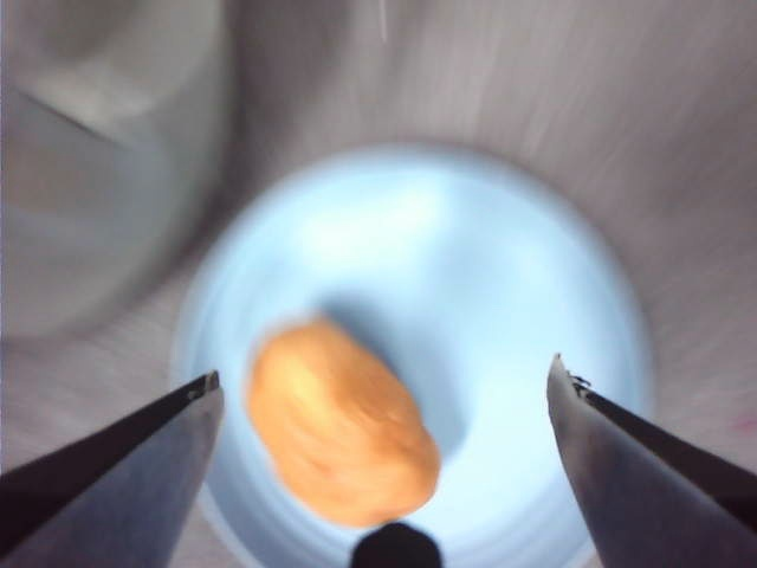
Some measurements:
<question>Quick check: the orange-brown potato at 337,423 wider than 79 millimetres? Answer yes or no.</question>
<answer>no</answer>
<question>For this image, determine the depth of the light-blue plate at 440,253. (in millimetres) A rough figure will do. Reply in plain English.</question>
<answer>About 245 millimetres.</answer>
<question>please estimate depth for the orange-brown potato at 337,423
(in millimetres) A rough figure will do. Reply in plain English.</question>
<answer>Approximately 198 millimetres.</answer>
